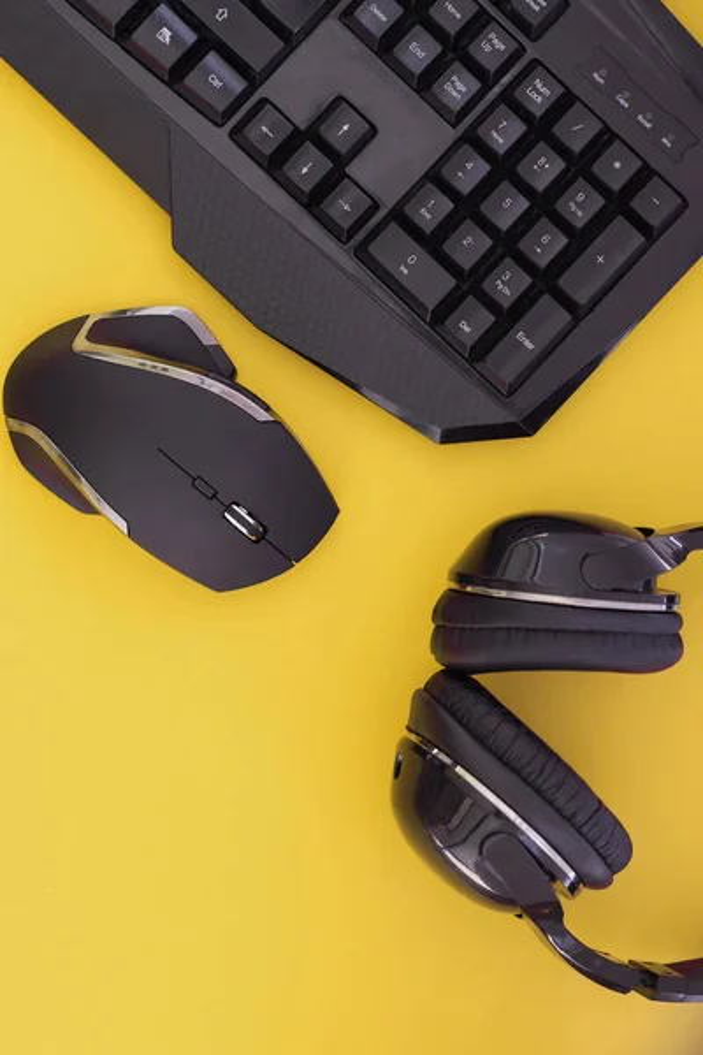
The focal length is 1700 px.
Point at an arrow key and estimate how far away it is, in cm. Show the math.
Location: (264, 134)
Edges: (250, 153), (280, 111)
Apparent size = √((280 − 250)² + (153 − 111)²) = 52 px
True size ≈ 1.8 cm
Depth = focal length × true size / apparent size = 1700 × 1.8 / 52 = 58.8 cm
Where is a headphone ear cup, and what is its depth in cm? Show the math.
Location: (550, 637)
Edges: (434, 630), (682, 644)
Apparent size = √((682 − 434)² + (644 − 630)²) = 248 px
True size ≈ 8.4 cm
Depth = focal length × true size / apparent size = 1700 × 8.4 / 248 = 57.6 cm
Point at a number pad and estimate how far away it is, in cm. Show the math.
Location: (521, 225)
Edges: (447, 341), (591, 113)
Apparent size = √((591 − 447)² + (341 − 113)²) = 270 px
True size ≈ 9.6 cm
Depth = focal length × true size / apparent size = 1700 × 9.6 / 270 = 60.4 cm
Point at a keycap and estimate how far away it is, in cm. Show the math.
Location: (526, 345)
Edges: (491, 382), (561, 308)
Apparent size = √((561 − 491)² + (382 − 308)²) = 102 px
True size ≈ 3.6 cm
Depth = focal length × true size / apparent size = 1700 × 3.6 / 102 = 60.0 cm
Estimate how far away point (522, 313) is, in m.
0.608
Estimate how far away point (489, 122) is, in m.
0.603
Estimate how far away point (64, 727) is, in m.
0.634
